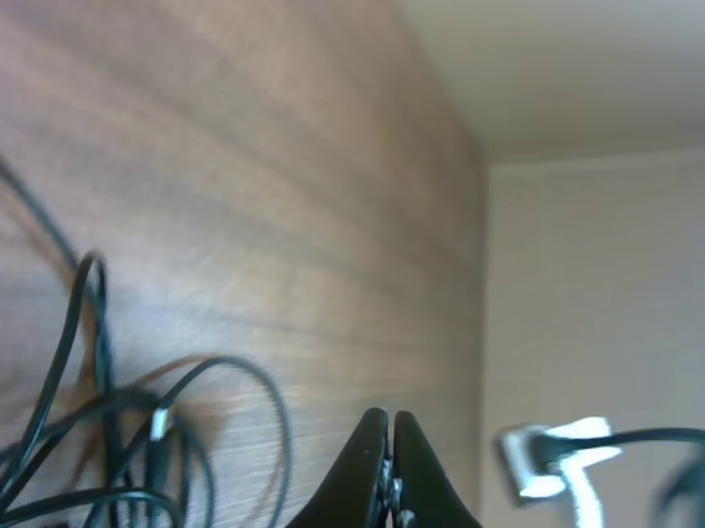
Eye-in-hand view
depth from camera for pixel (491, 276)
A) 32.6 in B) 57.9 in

A

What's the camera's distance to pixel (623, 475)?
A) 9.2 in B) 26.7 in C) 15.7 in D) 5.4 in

B

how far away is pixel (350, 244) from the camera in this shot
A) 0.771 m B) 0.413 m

B

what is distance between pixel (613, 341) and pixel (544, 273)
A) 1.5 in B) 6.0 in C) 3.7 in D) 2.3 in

B

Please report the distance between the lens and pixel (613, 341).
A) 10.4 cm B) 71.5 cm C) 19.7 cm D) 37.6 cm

B

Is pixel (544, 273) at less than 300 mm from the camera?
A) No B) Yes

A

